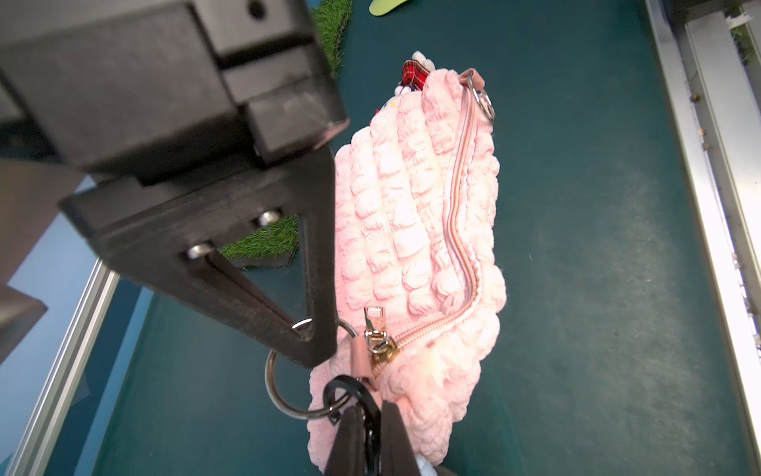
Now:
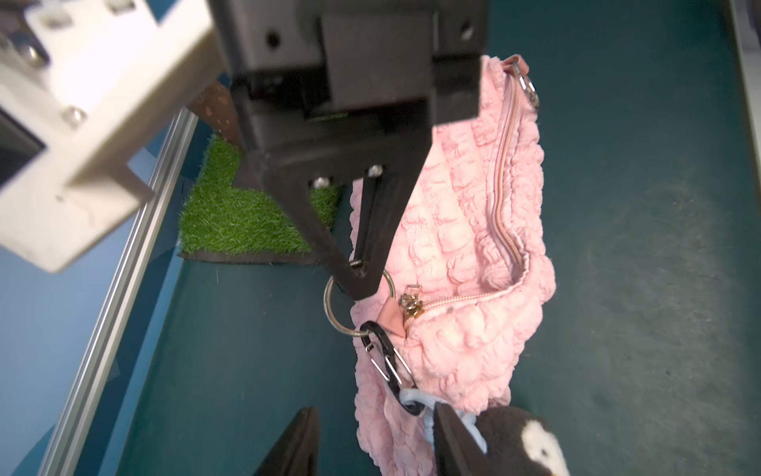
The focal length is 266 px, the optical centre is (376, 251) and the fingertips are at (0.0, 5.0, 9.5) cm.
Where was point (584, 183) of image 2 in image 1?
[535, 166]
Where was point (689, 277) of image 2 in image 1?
[628, 242]
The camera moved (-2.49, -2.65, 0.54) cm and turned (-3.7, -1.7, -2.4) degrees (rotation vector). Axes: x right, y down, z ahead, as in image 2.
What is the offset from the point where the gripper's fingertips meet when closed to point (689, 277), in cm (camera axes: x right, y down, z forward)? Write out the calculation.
Same point in image 1: (628, 242)
Lens distortion: small
Corrected for the turn = (628, 242) rotated by (3.7, 1.7, 2.4) degrees = (645, 235)
Disparity in x = 645 - 689 = -44 px
Pixels from centre = 645 - 376 = 269 px
Depth = (focal length · move right - pixels from centre · move ahead) / disparity = (266 · (-2.49) - 269 · 0.54) / (-44) = (-662.34 - 145.26) / (-44) = -807.6 / (-44) = 18.4 cm
Right of the camera ≈ 21.7 cm
Down from the camera ≈ 1.5 cm
From the fingertips = (right, down, depth) - fingertips = (21.7, 1.5, 18.4) - (0.0, 5.0, 9.5) = (21.7, -3.5, 8.9) cm
Between the fingers? no
